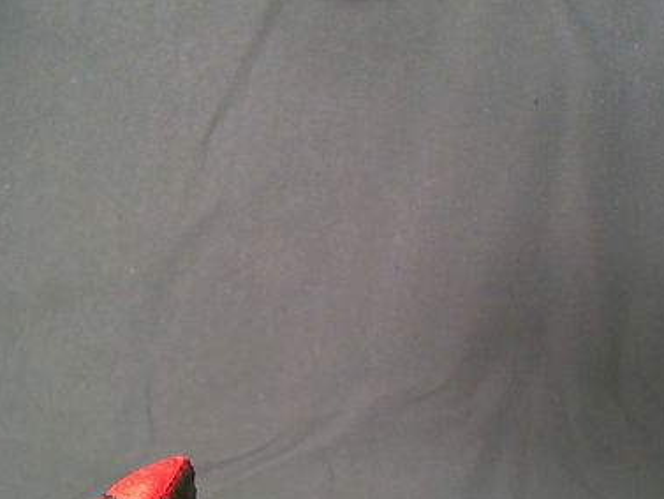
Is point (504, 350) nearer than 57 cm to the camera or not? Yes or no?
yes
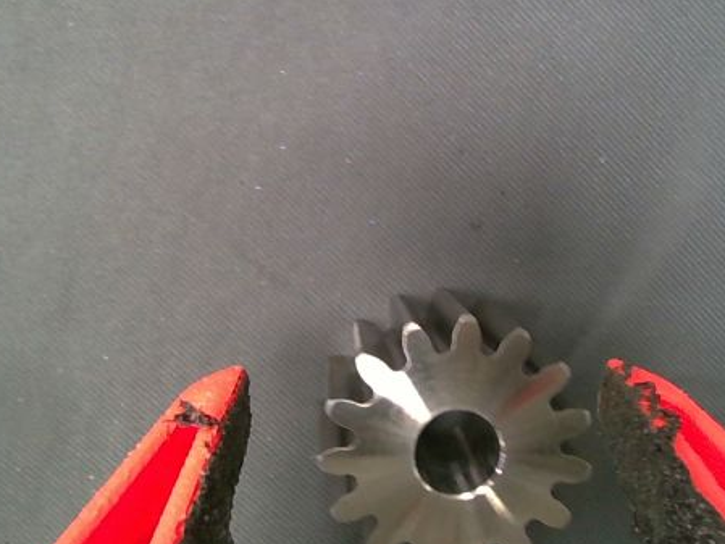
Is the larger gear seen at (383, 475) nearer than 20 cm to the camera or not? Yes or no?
yes
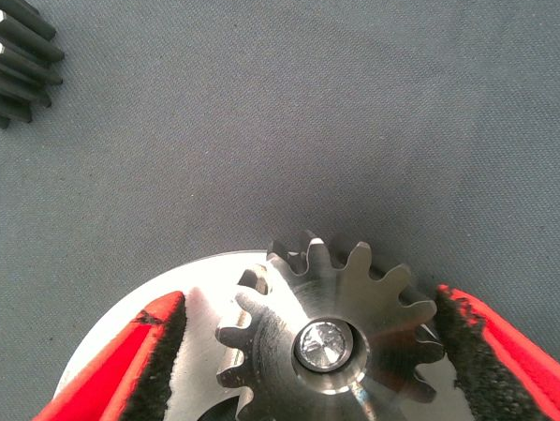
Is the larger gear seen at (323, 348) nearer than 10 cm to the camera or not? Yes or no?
yes
